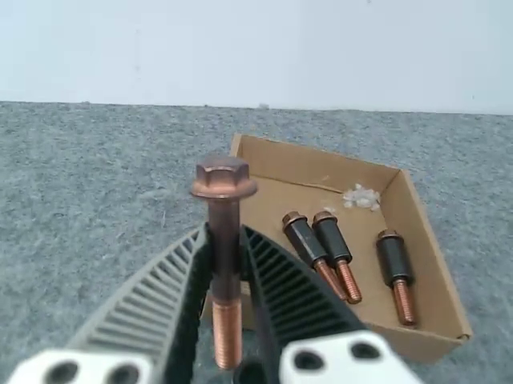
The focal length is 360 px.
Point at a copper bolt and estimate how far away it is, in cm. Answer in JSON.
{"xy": [323, 267], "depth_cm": 25.2}
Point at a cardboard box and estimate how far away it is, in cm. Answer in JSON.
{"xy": [301, 179], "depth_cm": 33.0}
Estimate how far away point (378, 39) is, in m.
0.419
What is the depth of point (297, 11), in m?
0.371
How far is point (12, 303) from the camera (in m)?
0.206
